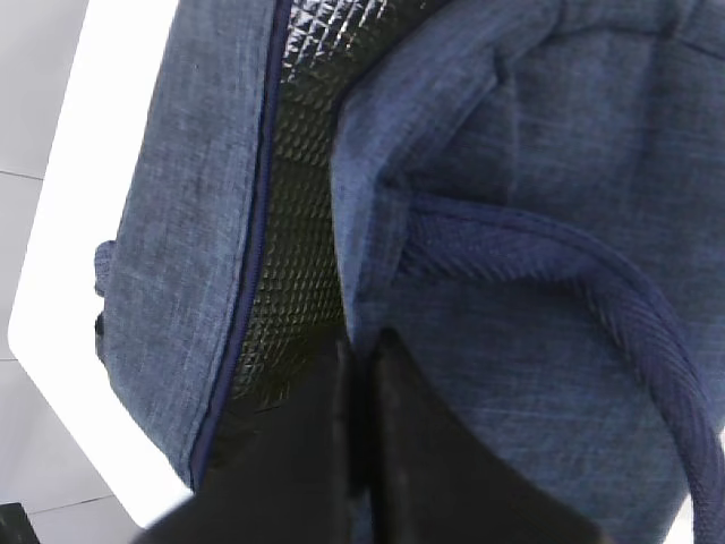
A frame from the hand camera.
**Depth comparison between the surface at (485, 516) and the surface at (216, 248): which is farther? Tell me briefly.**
The more distant is the surface at (216, 248).

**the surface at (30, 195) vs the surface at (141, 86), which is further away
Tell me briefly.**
It would be the surface at (30, 195).

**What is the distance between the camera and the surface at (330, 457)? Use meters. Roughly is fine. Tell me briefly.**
Roughly 0.07 m.

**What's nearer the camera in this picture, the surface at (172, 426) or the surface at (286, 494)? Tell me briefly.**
The surface at (286, 494) is closer.

